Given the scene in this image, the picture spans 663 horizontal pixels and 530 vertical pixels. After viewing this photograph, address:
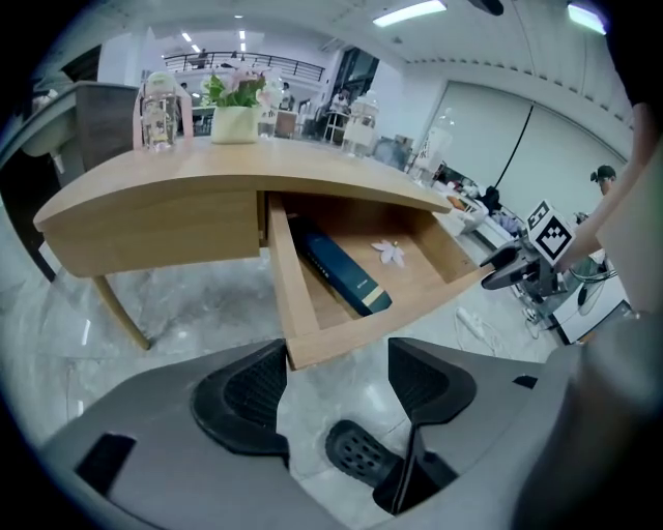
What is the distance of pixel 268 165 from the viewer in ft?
0.495

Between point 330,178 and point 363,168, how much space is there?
17.6 centimetres

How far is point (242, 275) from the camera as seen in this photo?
55.1cm

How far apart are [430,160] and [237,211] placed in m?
0.435

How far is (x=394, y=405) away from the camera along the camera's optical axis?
0.356 meters

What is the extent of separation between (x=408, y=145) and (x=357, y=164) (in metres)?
3.577

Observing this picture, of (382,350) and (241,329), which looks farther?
(382,350)

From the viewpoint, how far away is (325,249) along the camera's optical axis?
20.4cm

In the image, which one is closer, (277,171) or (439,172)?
(277,171)

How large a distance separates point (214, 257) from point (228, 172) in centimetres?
13.0

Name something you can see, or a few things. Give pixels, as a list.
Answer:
- potted plant [236, 105]

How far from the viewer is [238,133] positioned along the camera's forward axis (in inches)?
8.89

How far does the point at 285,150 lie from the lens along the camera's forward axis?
24.7 centimetres

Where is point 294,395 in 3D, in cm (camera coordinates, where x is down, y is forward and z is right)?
(34.3, 33.1, -10.7)

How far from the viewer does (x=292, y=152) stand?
9.61 inches

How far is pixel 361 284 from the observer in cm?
18.8

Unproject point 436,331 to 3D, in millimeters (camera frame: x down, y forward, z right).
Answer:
(292, 581, 435)

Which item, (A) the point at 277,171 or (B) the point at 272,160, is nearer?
(A) the point at 277,171
